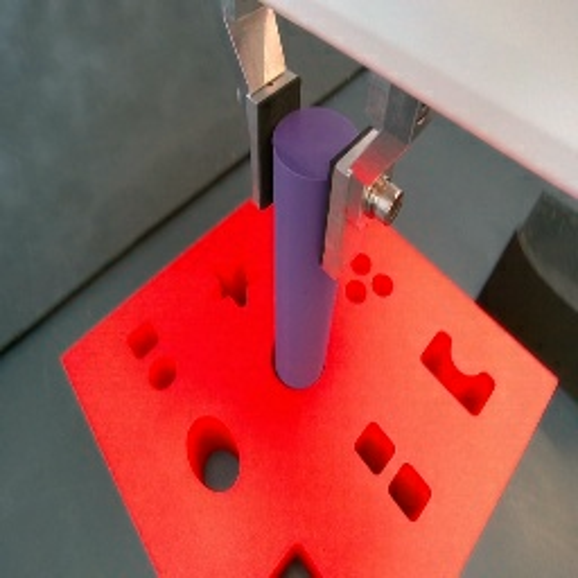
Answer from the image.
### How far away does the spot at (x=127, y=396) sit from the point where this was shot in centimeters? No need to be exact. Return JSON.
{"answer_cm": 22}

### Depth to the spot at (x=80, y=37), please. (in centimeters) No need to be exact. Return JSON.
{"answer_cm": 30}

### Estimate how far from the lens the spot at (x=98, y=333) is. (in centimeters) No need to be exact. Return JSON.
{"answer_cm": 24}

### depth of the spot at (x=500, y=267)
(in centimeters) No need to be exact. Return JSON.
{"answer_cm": 26}

